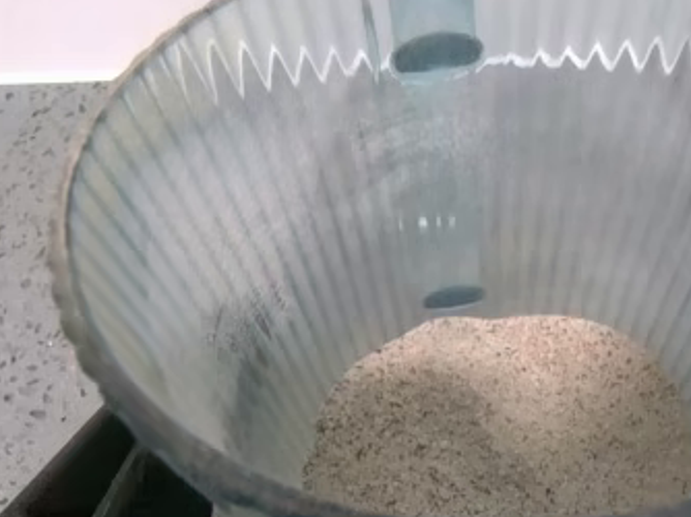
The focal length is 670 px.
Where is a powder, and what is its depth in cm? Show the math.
Position in the image: (505, 420)
Edge pixels: (317, 420), (689, 420)
Size in the image = 689 − 317 = 372 px
Actual size ≈ 8.6 cm
Distance = focal length × actual size ÷ size in the image = 670 × 8.6 ÷ 372 = 15.5 cm
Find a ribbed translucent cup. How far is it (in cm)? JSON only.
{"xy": [658, 216], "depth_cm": 13.5}
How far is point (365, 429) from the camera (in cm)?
15.9
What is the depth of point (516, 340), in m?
0.170
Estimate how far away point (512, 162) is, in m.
0.141
